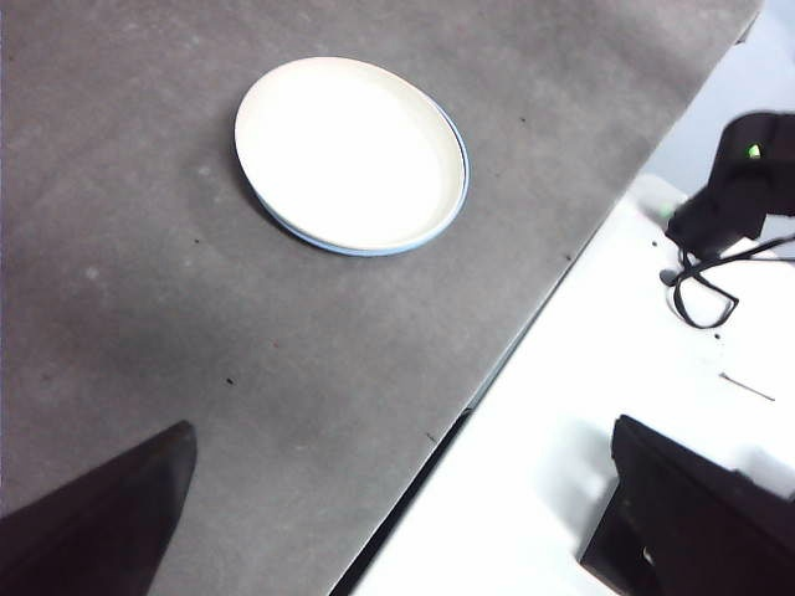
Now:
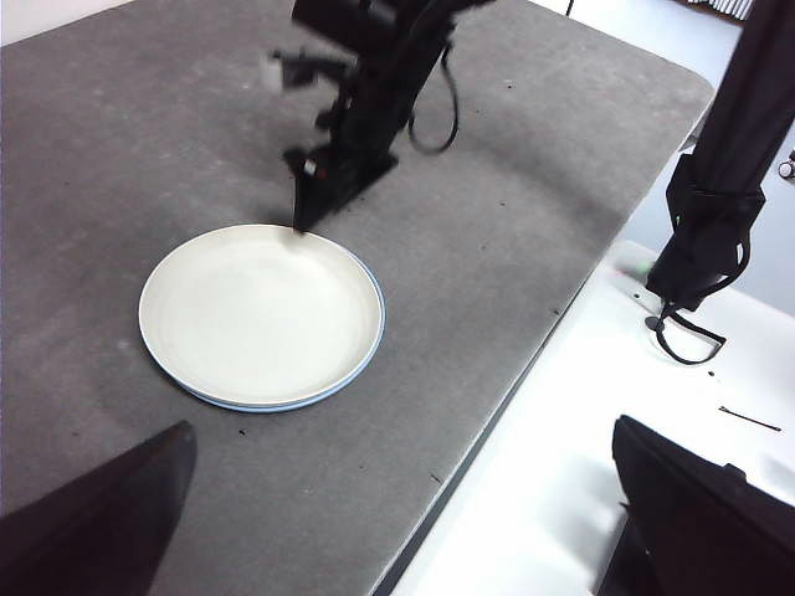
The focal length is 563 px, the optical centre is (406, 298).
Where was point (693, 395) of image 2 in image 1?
[696, 359]
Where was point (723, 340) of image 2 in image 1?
[736, 301]
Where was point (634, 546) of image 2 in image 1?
[622, 521]
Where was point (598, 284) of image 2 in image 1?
[617, 225]
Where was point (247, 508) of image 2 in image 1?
[235, 464]
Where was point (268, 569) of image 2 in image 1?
[258, 528]
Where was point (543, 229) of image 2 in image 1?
[565, 154]
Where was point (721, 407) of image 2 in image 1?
[721, 374]
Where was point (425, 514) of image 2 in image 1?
[417, 474]
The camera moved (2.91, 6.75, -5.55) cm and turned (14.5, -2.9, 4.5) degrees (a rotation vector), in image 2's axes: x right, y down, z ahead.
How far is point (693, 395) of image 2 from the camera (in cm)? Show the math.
In image 1: (696, 359)
Lens distortion: small
Without the rotation = (696, 359) rotated by (-14.5, 2.9, -4.5) degrees = (762, 488)
Shift in y = 488 - 395 = 93 px
Pixels from centre = 488 - 298 = 190 px
Depth = (focal length * move down - pixels from centre * move ahead) / shift = (563 * 6.75 - 190 * (-5.55)) / 93 = (3800.25 - (-1054.5)) / 93 = 4854.75 / 93 = 52.2 cm
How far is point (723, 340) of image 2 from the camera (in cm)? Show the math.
In image 1: (736, 301)
Lens distortion: small
Without the rotation = (736, 301) rotated by (-14.5, 2.9, -4.5) degrees = (791, 420)
Shift in y = 420 - 340 = 80 px
Pixels from centre = 420 - 298 = 122 px
Depth = (focal length * move down - pixels from centre * move ahead) / shift = (563 * 6.75 - 122 * (-5.55)) / 80 = (3800.25 - (-677.1)) / 80 = 4477.35 / 80 = 56.0 cm
